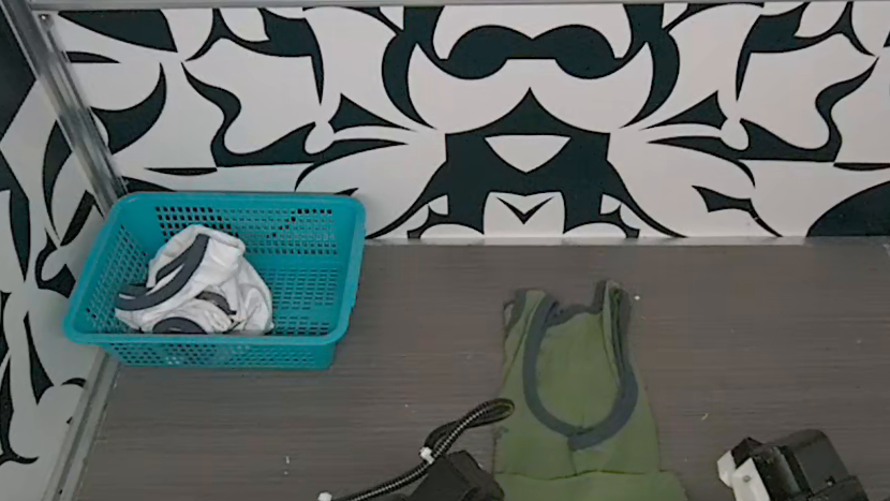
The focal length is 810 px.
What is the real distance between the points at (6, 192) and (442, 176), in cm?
55.3
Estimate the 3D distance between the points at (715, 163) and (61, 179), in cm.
90.3
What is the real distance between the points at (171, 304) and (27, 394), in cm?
21.7
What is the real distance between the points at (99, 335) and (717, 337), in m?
0.83
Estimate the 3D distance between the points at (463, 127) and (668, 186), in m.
0.33
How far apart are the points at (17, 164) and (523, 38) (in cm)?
63.9
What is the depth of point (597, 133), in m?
1.15
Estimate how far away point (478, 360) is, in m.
1.09
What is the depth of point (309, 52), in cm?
104.2
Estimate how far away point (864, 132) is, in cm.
114.0
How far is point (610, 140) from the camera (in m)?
1.15
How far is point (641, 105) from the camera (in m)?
1.11
